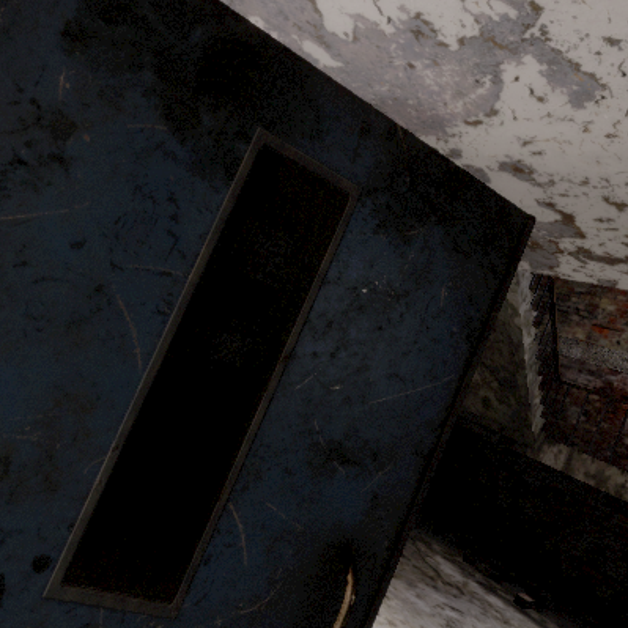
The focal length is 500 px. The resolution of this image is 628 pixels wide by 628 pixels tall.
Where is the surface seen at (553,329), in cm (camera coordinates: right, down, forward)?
(299, 18, 642)

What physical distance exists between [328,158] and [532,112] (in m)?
2.02

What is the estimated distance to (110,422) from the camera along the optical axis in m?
0.91

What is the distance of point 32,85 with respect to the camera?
79cm

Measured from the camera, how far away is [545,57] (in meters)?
2.16

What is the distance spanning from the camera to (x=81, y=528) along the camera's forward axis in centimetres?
91

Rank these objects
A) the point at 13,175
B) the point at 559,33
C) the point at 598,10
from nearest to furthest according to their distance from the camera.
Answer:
the point at 13,175 < the point at 598,10 < the point at 559,33

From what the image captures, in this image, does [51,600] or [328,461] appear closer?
[51,600]

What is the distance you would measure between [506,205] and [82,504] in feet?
3.62

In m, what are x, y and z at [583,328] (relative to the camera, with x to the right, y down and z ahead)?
(4.41, 0.21, 8.41)

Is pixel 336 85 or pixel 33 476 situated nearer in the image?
pixel 33 476

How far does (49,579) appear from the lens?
2.94 ft

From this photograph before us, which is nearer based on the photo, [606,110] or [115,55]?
[115,55]

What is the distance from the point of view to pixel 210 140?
917 millimetres

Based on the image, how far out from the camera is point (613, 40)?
1.93 meters

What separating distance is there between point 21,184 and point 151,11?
374mm

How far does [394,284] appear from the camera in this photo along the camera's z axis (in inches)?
43.7

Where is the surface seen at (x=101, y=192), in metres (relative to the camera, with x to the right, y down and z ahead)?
(-0.37, -0.21, 0.85)

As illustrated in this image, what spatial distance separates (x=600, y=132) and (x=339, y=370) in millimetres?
2224

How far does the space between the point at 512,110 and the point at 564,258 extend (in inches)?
83.1

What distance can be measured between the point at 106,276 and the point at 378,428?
2.15 feet

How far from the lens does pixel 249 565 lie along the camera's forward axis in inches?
41.3

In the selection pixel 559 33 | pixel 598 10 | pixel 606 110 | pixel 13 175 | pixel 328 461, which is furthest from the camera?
pixel 606 110
